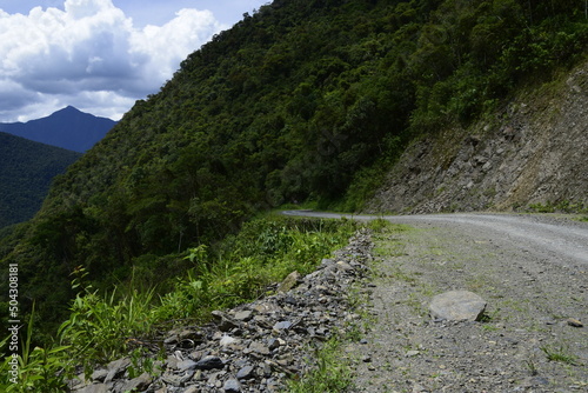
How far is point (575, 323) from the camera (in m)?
3.521
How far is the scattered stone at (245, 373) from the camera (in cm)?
284.8
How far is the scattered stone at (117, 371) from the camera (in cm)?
318.6
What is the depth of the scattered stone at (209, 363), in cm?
301.6
